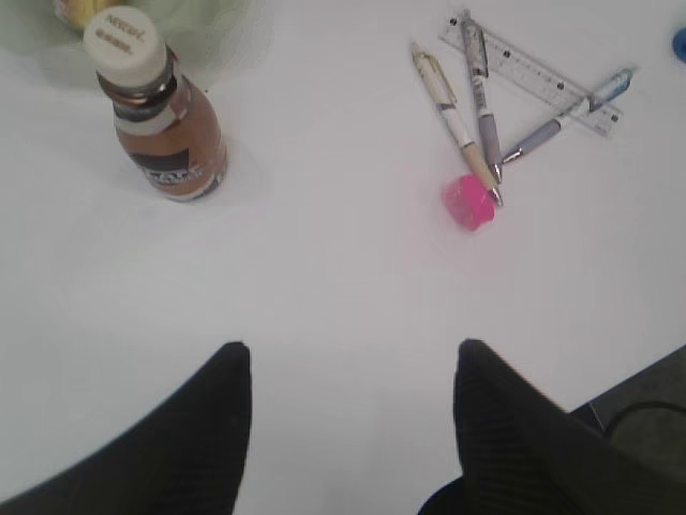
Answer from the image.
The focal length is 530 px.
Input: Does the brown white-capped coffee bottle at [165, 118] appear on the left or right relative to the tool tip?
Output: left
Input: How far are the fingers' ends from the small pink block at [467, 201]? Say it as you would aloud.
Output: twenty-seven centimetres
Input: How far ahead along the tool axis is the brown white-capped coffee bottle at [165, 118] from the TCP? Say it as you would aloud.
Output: seventeen centimetres
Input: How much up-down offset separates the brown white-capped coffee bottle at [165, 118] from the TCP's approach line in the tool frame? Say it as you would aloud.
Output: up three centimetres
